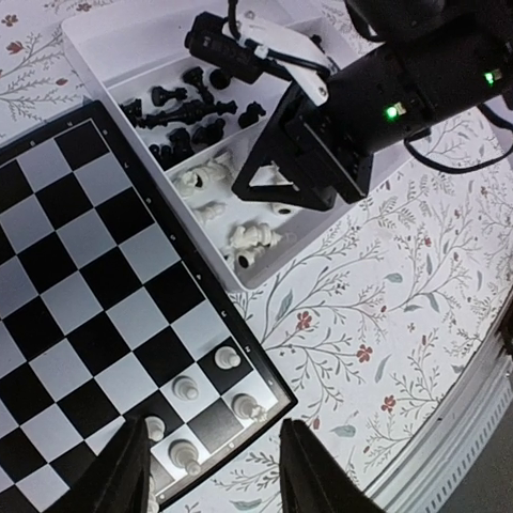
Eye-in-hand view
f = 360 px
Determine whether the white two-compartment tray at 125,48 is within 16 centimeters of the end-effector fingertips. No
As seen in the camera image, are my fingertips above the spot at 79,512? Yes
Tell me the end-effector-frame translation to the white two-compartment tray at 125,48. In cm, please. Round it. left: 8 / up: 13 / forward: 27
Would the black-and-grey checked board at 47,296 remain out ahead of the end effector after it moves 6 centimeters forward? Yes
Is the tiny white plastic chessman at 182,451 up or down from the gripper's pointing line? down
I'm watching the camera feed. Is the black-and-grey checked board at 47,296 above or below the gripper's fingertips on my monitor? Above
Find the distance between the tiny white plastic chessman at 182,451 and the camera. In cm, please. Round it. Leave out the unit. 22
